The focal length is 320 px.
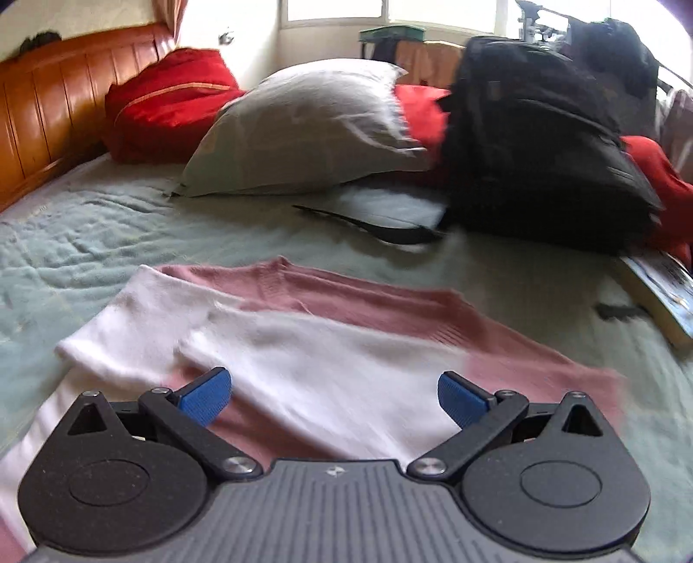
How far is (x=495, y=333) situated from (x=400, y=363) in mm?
101

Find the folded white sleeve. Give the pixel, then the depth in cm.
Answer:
[303, 355], 24.5 cm

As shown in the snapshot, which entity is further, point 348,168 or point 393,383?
point 348,168

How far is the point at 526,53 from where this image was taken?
35.2cm

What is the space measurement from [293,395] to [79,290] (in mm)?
332

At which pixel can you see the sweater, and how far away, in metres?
[368, 299], 0.311 metres

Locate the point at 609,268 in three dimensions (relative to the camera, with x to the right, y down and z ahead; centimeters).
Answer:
(43.9, -4.7, 37.6)

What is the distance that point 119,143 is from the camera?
0.745 meters

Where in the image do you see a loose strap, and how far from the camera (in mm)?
[381, 232], 404 mm

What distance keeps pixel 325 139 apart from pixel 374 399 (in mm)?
406

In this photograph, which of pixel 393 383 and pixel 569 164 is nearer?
pixel 393 383

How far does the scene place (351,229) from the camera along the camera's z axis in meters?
0.427

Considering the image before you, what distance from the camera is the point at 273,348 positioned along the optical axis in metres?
0.250

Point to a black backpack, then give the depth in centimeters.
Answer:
[542,143], 30.3 centimeters

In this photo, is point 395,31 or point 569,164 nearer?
point 569,164

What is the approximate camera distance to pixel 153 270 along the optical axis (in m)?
0.327

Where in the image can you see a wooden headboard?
(52, 108)

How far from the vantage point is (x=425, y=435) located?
0.622 feet

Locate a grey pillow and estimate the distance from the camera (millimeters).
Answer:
(312, 130), 471 millimeters

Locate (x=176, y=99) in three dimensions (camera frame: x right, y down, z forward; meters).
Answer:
(-0.481, -0.600, 0.754)

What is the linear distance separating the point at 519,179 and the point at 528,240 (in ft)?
0.434

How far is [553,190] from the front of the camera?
0.307m

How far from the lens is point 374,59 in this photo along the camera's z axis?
135.3 cm
